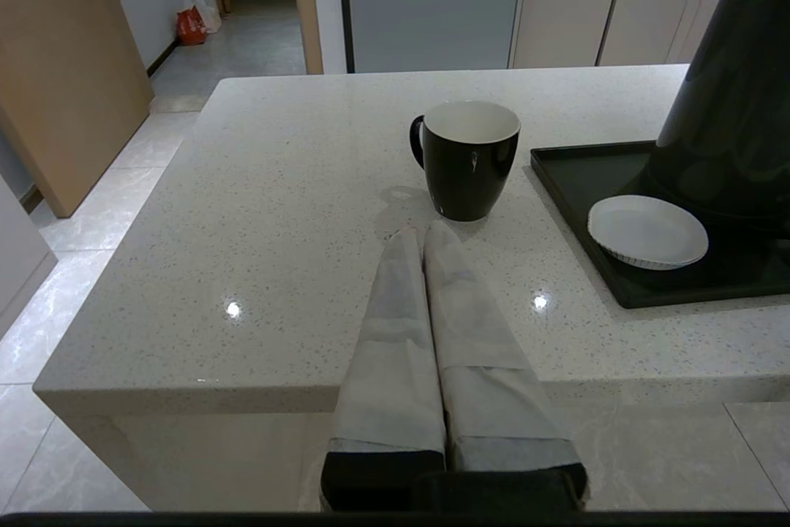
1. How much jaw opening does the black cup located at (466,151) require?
90 mm.
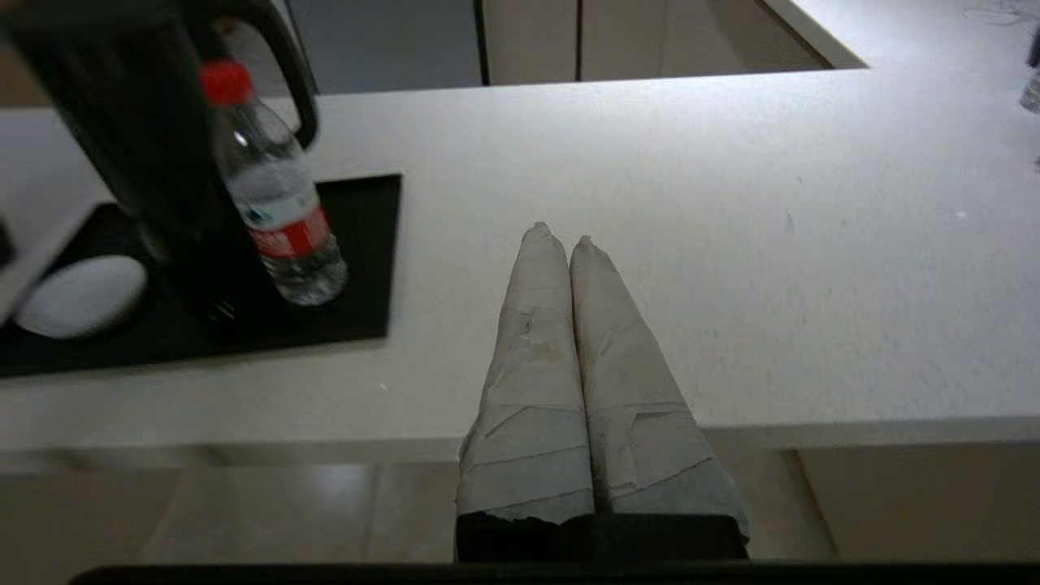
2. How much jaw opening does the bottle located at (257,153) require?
61 mm.
